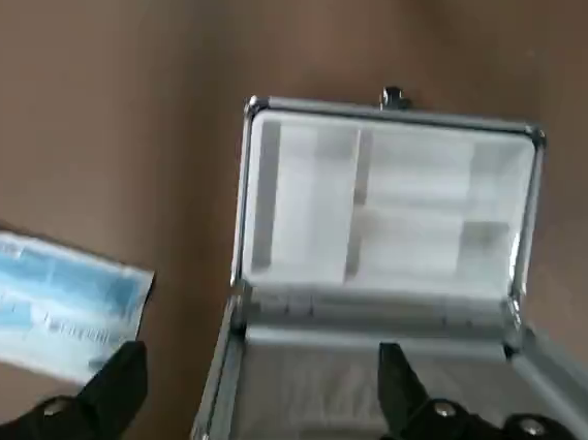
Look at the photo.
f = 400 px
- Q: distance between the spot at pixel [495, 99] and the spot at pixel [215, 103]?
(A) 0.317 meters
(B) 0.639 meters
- (A) 0.317 meters
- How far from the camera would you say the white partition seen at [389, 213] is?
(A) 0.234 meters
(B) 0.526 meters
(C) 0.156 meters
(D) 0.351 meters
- (D) 0.351 meters
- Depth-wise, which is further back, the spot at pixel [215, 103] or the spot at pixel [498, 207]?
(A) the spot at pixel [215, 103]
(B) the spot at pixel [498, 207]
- (A) the spot at pixel [215, 103]
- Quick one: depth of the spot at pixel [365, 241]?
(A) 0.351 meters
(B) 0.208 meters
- (A) 0.351 meters
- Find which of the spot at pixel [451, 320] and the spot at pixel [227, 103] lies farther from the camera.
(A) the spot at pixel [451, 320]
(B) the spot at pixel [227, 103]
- (B) the spot at pixel [227, 103]
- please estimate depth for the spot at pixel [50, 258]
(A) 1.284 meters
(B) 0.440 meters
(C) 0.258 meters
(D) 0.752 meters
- (B) 0.440 meters
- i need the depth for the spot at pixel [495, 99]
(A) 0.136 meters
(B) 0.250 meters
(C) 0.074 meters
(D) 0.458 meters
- (D) 0.458 meters
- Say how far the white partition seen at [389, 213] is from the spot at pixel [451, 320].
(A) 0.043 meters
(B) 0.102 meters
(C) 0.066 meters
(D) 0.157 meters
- (B) 0.102 meters
